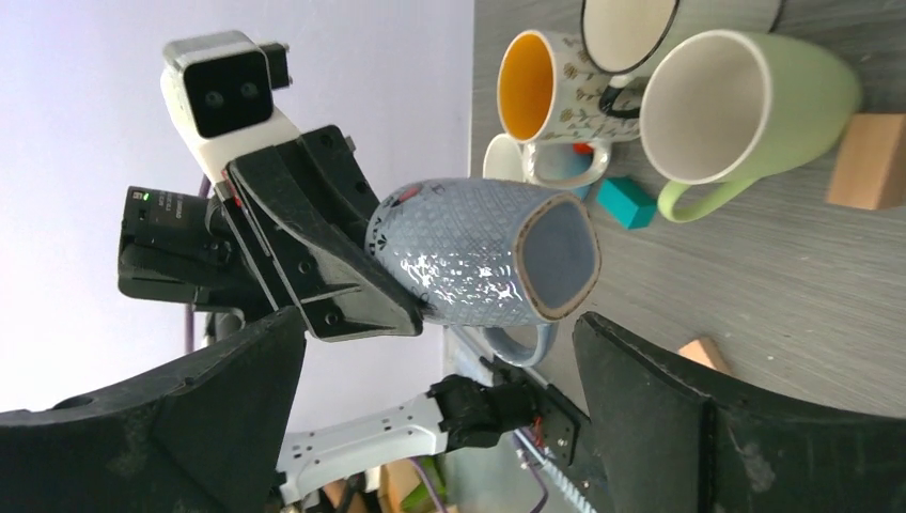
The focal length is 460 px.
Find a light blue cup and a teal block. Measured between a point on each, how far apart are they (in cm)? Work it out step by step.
Light blue cup: at (485, 243), depth ≈ 16.0 cm
Teal block: at (624, 200), depth ≈ 41.5 cm
Gap in the image plane ≈ 15.4 cm
Depth gap = 41.5 - 16.0 = 25.5 cm
Distance = √(gap in the image plane² + depth gap²) = √(15.4² + 25.5²) = 29.8 cm
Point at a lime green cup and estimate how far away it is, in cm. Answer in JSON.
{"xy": [753, 95], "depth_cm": 31.9}
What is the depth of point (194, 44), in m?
0.217
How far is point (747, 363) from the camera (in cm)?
35.1
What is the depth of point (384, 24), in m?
0.703
